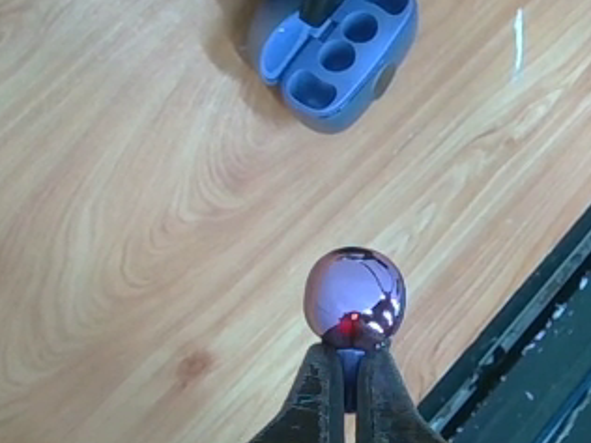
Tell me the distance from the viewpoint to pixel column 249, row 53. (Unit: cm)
About 30.1 cm.
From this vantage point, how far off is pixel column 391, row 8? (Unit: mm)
About 314 mm.
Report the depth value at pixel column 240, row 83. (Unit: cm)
About 30.8 cm.
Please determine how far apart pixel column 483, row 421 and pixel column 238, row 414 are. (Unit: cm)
About 16.1 cm.
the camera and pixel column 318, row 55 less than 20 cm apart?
No.
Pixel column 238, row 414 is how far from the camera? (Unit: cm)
About 34.4 cm.
